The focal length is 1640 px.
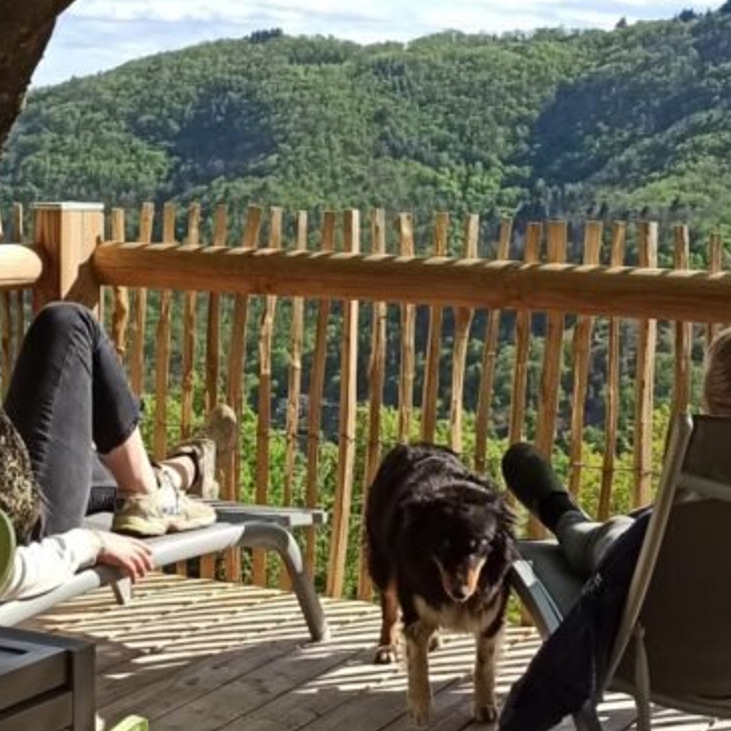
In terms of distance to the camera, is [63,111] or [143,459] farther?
[63,111]

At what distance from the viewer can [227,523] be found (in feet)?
14.8

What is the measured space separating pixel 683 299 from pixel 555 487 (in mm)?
904

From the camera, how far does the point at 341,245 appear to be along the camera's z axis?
17.4ft

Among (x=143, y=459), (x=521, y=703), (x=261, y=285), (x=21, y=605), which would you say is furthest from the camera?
(x=261, y=285)

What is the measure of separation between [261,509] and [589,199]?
12.6m

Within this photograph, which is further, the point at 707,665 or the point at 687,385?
the point at 687,385

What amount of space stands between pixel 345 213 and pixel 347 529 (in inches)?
41.0

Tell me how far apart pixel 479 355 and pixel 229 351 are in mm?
894

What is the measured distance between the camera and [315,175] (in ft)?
62.2

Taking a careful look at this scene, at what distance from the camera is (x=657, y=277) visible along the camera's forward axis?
4.67m

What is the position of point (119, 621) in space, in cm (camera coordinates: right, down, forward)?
(-75, 78, 492)

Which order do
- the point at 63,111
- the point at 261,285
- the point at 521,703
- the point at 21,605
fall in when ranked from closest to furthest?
the point at 521,703, the point at 21,605, the point at 261,285, the point at 63,111

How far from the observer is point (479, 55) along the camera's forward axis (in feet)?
68.3

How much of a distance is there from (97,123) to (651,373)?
587 inches

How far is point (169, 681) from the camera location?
4.33 metres

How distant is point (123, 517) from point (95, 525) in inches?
4.3

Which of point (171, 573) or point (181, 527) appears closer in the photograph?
point (181, 527)

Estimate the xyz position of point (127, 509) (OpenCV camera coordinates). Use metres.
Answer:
(-0.63, 0.38, 4.30)

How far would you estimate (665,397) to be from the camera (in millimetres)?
5175

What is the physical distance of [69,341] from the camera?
4.17 m

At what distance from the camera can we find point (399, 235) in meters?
5.24

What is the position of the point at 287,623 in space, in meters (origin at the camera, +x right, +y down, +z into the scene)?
(-0.24, 0.79, 4.99)
